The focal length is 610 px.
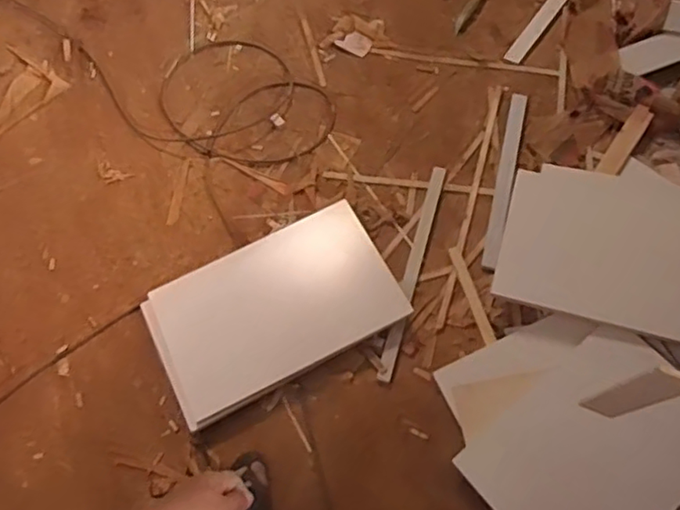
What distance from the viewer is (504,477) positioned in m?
1.26

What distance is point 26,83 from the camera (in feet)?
5.75

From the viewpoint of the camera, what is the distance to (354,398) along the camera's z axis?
1375 millimetres

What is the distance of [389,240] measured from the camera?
1.55 metres

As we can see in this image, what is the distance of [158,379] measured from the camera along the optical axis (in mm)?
1409

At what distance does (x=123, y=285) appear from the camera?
1502 millimetres

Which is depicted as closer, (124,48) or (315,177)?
(315,177)

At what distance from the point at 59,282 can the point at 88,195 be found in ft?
0.83

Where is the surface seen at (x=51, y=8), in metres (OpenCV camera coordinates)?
(-0.908, -0.776, 1.907)

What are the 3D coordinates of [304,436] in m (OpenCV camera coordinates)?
(-0.081, 0.407, 1.362)

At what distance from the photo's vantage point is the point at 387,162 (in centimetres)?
165.6

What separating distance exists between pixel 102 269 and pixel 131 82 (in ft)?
2.01

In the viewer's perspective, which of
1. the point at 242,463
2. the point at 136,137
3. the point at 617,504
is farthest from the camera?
the point at 136,137

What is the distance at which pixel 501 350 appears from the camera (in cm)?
138.6

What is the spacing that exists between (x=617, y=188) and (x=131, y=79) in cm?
139.1

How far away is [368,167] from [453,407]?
67.8 centimetres

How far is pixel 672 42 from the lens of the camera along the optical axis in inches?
66.63

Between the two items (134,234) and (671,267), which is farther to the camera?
(134,234)

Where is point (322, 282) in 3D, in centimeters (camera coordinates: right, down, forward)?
(-4.4, 6.8, 147.4)

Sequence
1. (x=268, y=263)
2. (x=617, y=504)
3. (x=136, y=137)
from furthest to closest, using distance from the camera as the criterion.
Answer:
(x=136, y=137), (x=268, y=263), (x=617, y=504)

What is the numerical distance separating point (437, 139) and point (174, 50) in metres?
0.85

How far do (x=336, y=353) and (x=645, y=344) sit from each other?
2.187 feet

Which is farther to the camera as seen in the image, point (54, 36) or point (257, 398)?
point (54, 36)
